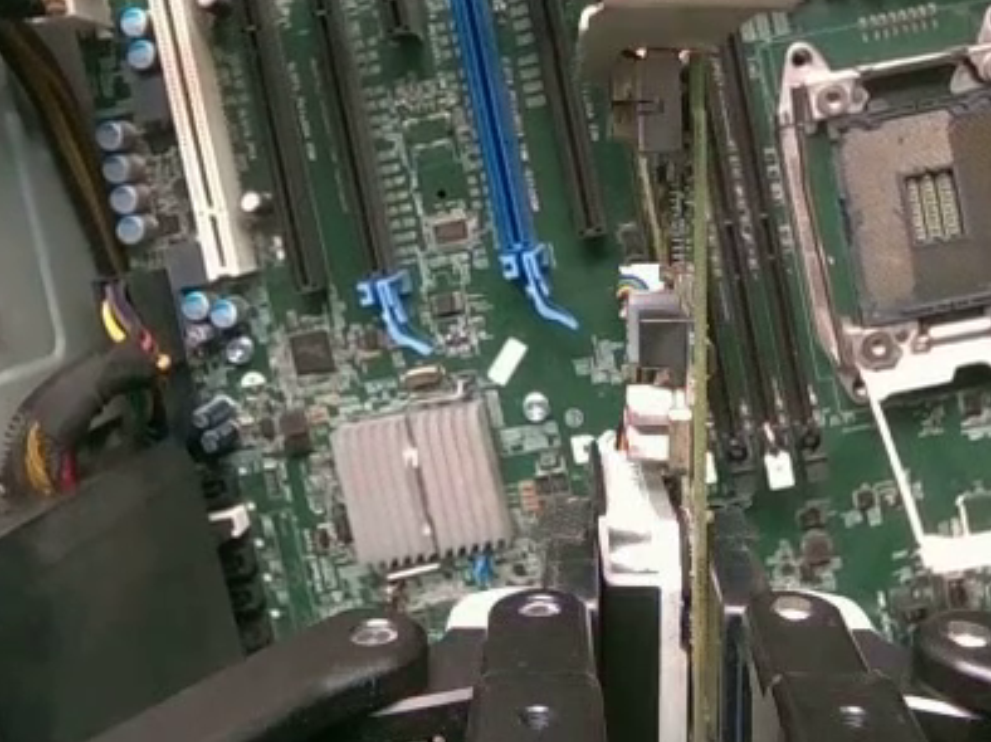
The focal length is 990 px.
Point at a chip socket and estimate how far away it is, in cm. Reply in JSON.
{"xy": [936, 225], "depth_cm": 27.6}
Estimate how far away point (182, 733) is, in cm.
8.5
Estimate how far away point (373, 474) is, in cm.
28.0
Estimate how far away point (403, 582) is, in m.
0.290
